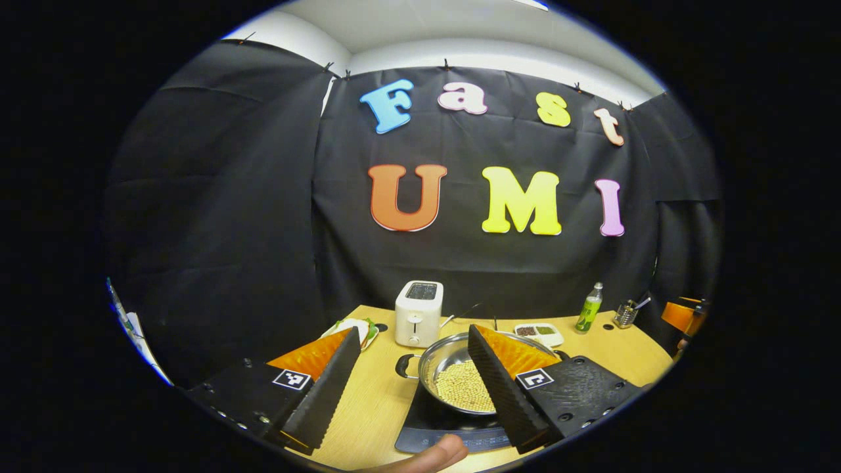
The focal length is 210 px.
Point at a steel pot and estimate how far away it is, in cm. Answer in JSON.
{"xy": [453, 364], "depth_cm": 35.5}
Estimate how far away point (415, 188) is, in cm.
77.2
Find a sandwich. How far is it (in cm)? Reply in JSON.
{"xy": [363, 326], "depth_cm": 53.2}
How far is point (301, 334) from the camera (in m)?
0.713
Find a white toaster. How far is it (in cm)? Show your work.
Location: (418, 312)
Edge pixels: (395, 312), (440, 315)
Size in the image = √((440 − 395)² + (315 − 312)²) = 45 px
True size ≈ 11.3 cm
Distance from the camera = focal length × true size / size in the image = 210 × 11.3 / 45 = 52.7 cm
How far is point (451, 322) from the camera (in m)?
0.662
